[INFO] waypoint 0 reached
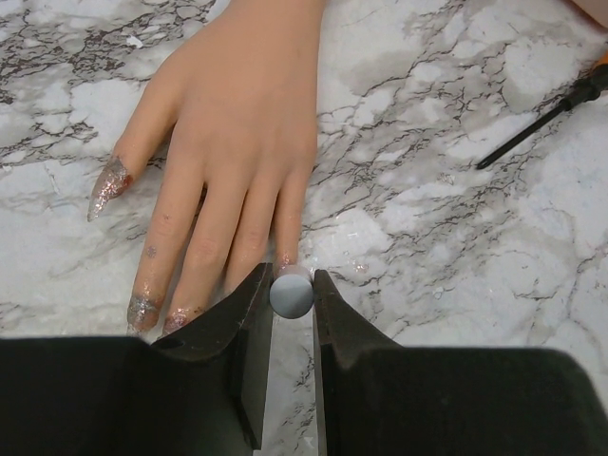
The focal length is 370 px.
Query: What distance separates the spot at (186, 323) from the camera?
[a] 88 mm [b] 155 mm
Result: [a] 88 mm
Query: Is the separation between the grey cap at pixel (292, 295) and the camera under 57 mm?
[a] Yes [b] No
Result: [b] No
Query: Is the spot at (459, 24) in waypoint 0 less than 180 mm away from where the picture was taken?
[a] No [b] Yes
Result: [a] No
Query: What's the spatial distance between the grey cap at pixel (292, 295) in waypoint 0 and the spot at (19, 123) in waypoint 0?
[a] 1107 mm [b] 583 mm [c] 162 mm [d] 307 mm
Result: [c] 162 mm
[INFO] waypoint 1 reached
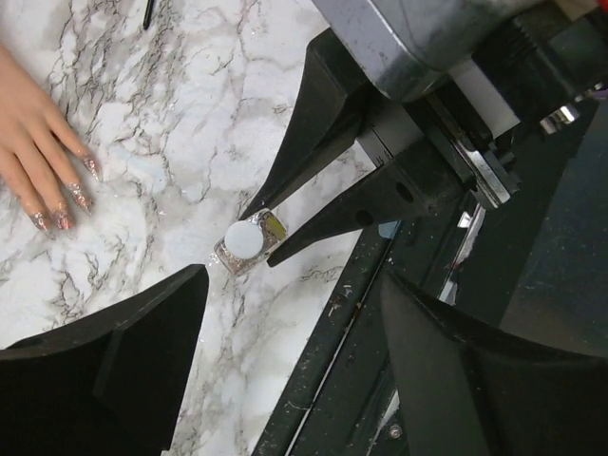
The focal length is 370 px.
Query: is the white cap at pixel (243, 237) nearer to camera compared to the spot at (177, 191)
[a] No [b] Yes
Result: [b] Yes
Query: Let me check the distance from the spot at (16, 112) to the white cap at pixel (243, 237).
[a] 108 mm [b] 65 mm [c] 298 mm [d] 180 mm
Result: [c] 298 mm
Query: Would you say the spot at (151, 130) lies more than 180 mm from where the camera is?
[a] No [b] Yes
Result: [b] Yes
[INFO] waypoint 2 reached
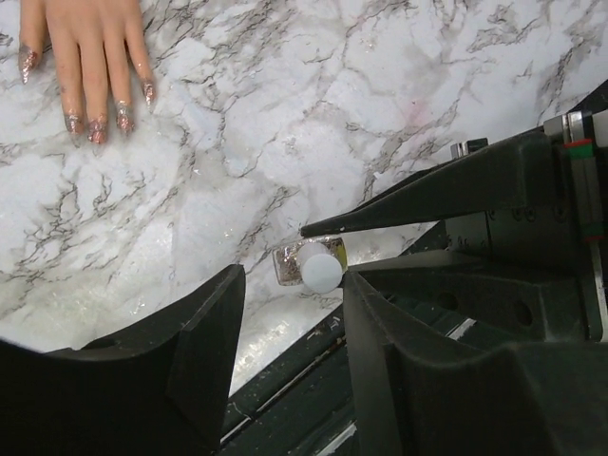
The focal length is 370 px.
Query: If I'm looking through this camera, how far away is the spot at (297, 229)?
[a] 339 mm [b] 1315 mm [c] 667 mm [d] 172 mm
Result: [a] 339 mm
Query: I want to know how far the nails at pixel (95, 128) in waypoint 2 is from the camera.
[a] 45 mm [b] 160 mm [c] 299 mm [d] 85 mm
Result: [c] 299 mm
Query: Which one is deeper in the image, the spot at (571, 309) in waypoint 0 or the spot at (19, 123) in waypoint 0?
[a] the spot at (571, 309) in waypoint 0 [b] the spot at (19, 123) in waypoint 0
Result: [a] the spot at (571, 309) in waypoint 0
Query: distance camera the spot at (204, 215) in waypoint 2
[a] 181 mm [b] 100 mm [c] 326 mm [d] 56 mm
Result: [c] 326 mm
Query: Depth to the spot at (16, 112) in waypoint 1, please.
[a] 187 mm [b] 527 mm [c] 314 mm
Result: [c] 314 mm
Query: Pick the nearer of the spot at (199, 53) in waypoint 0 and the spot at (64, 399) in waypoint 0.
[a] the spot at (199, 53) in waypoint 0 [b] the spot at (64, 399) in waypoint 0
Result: [b] the spot at (64, 399) in waypoint 0
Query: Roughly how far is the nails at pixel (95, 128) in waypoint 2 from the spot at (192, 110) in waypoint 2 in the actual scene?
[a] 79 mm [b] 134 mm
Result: [a] 79 mm
